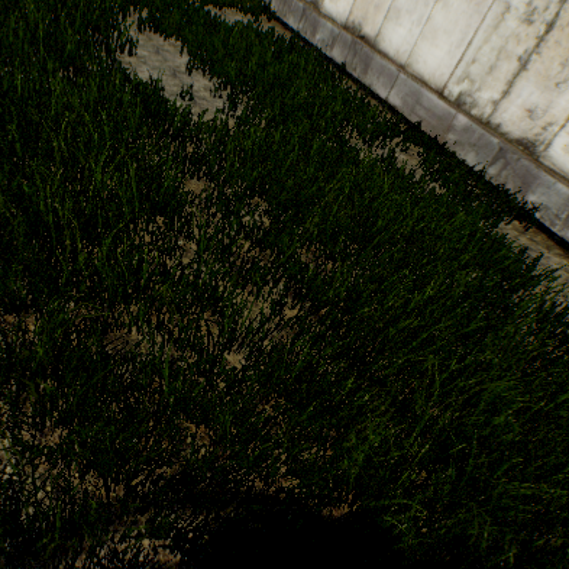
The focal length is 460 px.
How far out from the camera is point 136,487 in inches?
94.4

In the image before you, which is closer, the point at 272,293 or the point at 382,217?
the point at 272,293

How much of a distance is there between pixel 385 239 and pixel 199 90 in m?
4.44

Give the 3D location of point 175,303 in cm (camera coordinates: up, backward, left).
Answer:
(-16, -372, 90)

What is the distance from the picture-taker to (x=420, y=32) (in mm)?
10012

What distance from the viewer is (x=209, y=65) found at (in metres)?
8.86

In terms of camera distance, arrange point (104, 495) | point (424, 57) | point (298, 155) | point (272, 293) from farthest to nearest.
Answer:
point (424, 57), point (298, 155), point (272, 293), point (104, 495)

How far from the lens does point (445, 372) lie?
3928mm

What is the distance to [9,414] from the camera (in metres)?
2.47

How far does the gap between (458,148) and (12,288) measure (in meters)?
8.59

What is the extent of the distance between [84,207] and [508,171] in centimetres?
744

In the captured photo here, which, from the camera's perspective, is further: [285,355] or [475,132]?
[475,132]

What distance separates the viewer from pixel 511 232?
25.8ft

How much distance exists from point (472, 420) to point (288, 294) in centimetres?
195

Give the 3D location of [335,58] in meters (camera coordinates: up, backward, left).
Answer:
(5.57, -12.06, -1.18)

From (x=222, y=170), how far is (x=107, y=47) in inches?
145

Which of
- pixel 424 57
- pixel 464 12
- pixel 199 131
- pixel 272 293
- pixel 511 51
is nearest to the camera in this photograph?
pixel 272 293

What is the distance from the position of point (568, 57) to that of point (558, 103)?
26.0 inches

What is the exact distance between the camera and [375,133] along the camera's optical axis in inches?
343

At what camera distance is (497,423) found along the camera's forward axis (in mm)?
3538

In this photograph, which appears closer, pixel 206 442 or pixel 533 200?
pixel 206 442

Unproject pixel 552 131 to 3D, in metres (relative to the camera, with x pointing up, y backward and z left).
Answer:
(2.42, -8.05, -4.23)

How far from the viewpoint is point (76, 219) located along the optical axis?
11.9 feet
